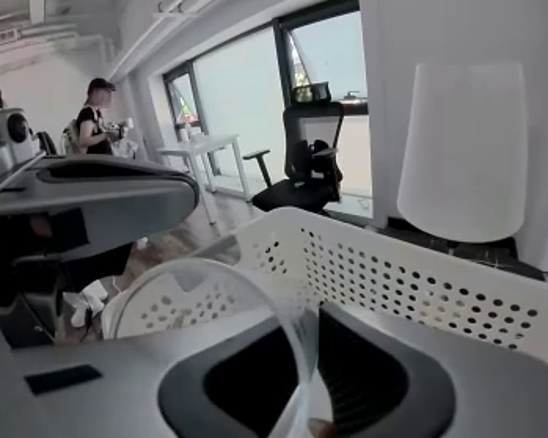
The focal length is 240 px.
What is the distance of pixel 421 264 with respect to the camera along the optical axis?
0.645ft

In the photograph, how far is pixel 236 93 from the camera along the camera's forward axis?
259.7cm

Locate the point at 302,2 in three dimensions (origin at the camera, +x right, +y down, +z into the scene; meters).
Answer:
(0.144, -1.632, 1.364)

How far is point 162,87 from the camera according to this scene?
11.663ft

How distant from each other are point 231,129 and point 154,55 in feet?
5.621

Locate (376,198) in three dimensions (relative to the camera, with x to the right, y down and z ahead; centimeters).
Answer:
(78.2, -14.8, 170.6)

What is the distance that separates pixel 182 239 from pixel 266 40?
2.173 meters

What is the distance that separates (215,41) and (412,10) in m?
2.093

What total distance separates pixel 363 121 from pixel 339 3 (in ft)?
3.117

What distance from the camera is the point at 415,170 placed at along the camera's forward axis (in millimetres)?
222

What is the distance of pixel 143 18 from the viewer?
246.3 cm

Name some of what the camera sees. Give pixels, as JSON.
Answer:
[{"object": "clear plastic cup", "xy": [209, 314]}]

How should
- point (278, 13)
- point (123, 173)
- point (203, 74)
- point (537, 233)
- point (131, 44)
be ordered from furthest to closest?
point (203, 74), point (131, 44), point (278, 13), point (537, 233), point (123, 173)

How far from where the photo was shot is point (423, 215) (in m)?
0.219

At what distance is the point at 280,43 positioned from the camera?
1.788 metres

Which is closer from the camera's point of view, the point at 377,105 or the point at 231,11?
the point at 377,105

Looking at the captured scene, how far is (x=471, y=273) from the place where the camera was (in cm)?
16.1

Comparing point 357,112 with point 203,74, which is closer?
point 357,112
